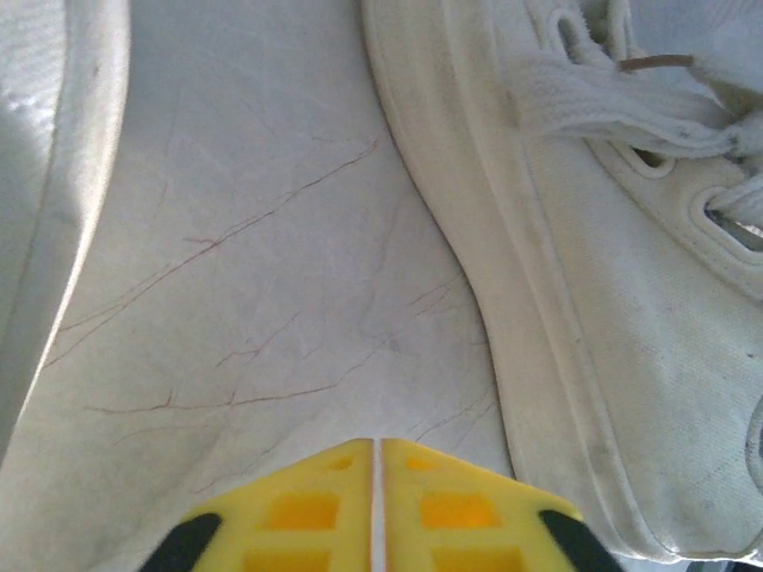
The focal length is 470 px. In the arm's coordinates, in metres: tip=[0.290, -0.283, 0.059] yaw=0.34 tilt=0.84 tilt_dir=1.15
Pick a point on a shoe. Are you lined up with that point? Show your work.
Shoe: at (591, 191)
Going straight down, the gripper lands at: (286, 434)
Offset right in the image ≈ 0.063 m
Offset up in the image ≈ 0.065 m
Image right, in the arm's axes = (cos(yaw), sin(yaw)) = (cos(0.34), sin(0.34)) = (0.943, 0.333)
Image up, in the arm's axes = (-sin(yaw), cos(yaw)) = (-0.333, 0.943)
Move = offset right × image right + offset up × image up = 0.063 × (0.943, 0.333) + 0.065 × (-0.333, 0.943) = (0.038, 0.082) m
Goal = tip + move = (0.290, -0.283) + (0.038, 0.082) = (0.328, -0.201) m
Length of the move = √(0.038² + 0.082²) = 0.090 m
Lined up (within 0.02 m)? 0.090 ≥ 0.02, so no
